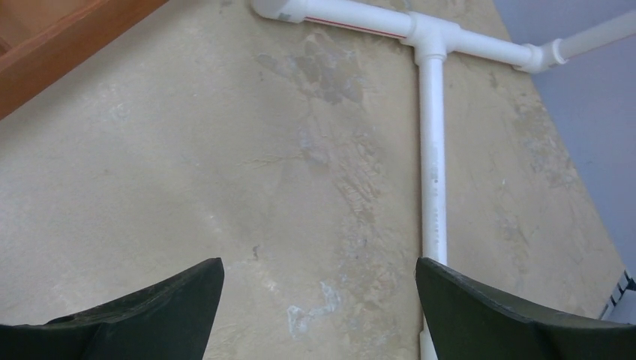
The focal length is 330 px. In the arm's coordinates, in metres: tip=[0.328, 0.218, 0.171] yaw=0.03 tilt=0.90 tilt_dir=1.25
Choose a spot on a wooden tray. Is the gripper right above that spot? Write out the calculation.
Wooden tray: at (56, 31)
Spot straight below the gripper: (248, 239)
Gap right in the image: about -0.133 m
Gap up in the image: about 0.139 m
Image right, in the arm's axes = (cos(yaw), sin(yaw)) = (cos(0.03), sin(0.03)) = (1.000, 0.030)
Image up, in the arm's axes = (-sin(yaw), cos(yaw)) = (-0.030, 1.000)
Move = gap right * image right + gap up * image up = -0.133 * (1.000, 0.030) + 0.139 * (-0.030, 1.000) = (-0.137, 0.135) m
Goal = tip + move = (0.328, 0.218) + (-0.137, 0.135) = (0.191, 0.353) m
Length of the move = sqrt((-0.137)^2 + 0.135^2) = 0.192 m
Lined up (within 0.02 m)? 0.192 >= 0.02, so no
